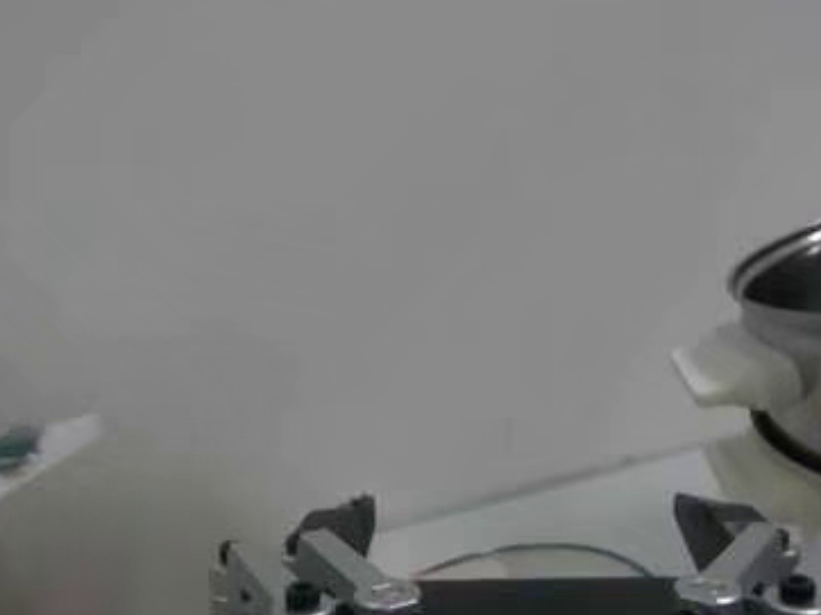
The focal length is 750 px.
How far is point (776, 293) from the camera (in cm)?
42.1
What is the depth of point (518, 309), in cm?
70.6
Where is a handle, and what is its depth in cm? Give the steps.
Position in the image: (735, 371)
Edges: (693, 397), (779, 352)
Size in pixels = sqrt((779 - 693)^2 + (397 - 352)^2) = 97 px
True size ≈ 4.2 cm
Depth = focal length * true size / size in pixels = 750 * 4.2 / 97 = 32.5 cm
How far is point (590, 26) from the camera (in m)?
0.647
